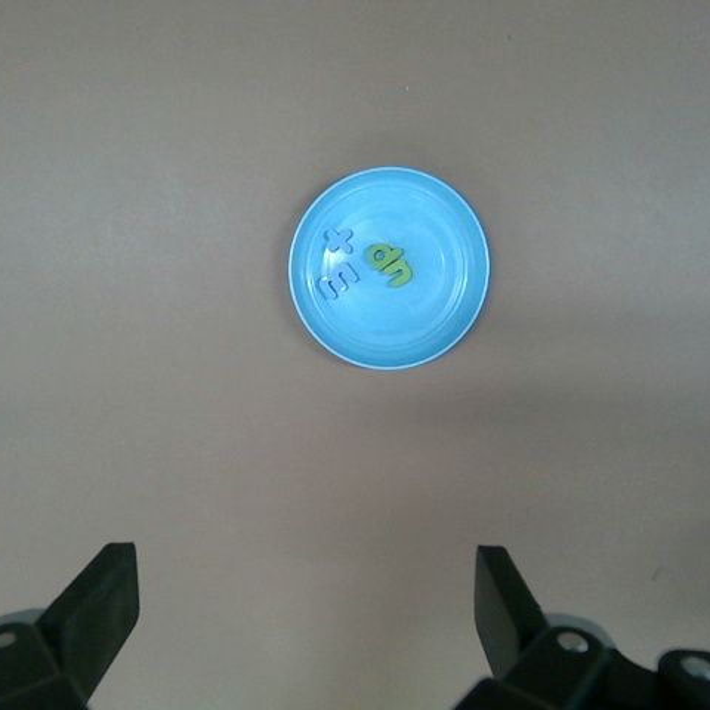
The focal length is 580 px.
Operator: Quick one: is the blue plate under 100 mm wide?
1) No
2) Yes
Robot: 1
